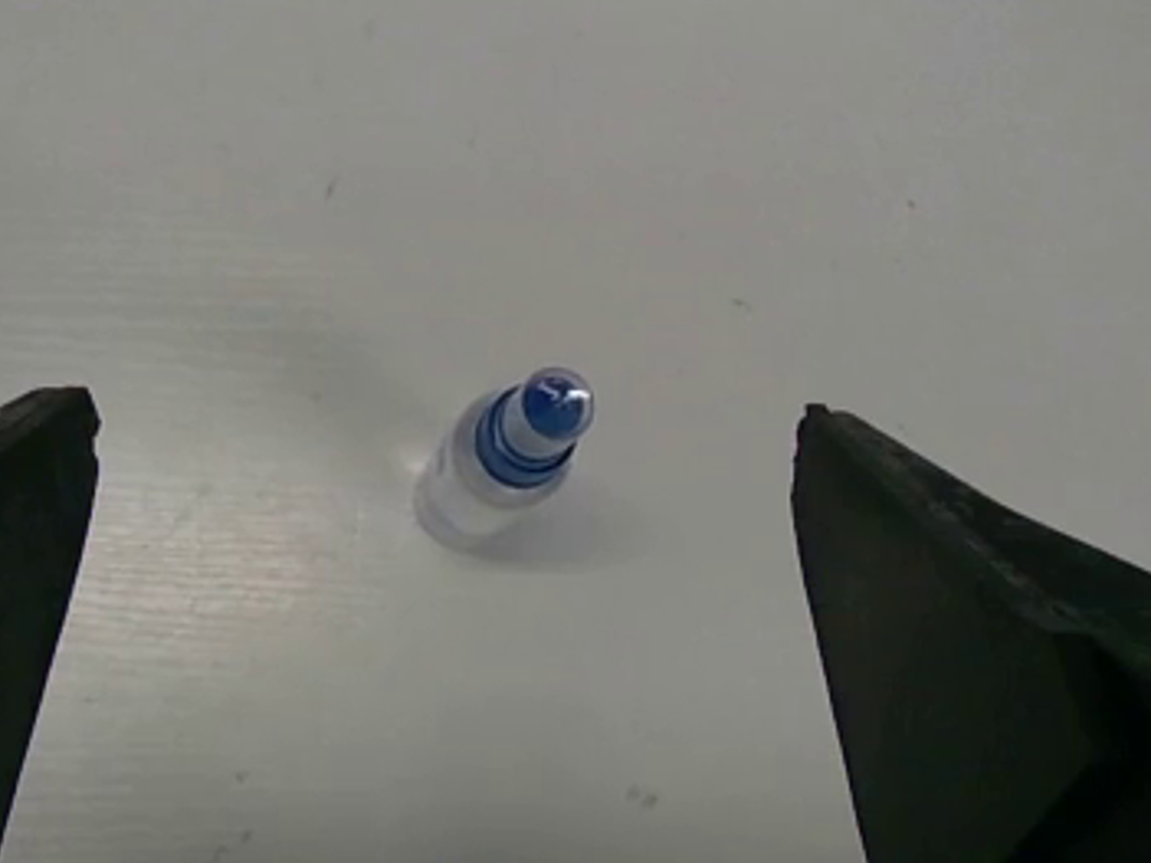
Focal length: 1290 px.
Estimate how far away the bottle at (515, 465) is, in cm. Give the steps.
Real size: about 2.8 cm
Opposite edges: (464, 414), (545, 495)
Size in pixels = sqrt((545 - 464)^2 + (495 - 414)^2) = 115 px
Depth = focal length * real size / size in pixels = 1290 * 2.8 / 115 = 31.4 cm
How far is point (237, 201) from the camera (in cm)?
41.6
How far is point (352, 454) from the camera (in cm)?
39.8
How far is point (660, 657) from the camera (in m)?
0.40
